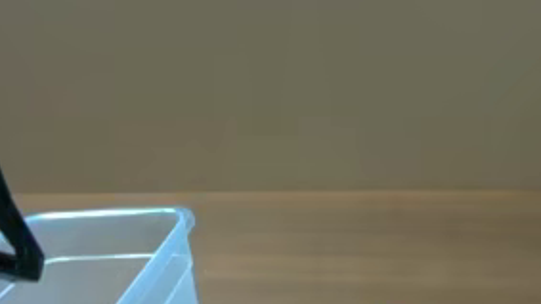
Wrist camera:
Can you tell me whether the spot at pixel x=281, y=190 or the spot at pixel x=427, y=14 is closer to the camera? Answer: spot at pixel x=427, y=14
Out of the spot at pixel x=113, y=0 and the spot at pixel x=23, y=163, which one is the farther away? Answer: spot at pixel x=23, y=163
camera to the spot at pixel x=37, y=111 distance pls
[cm] Just the number. Answer: 73.4
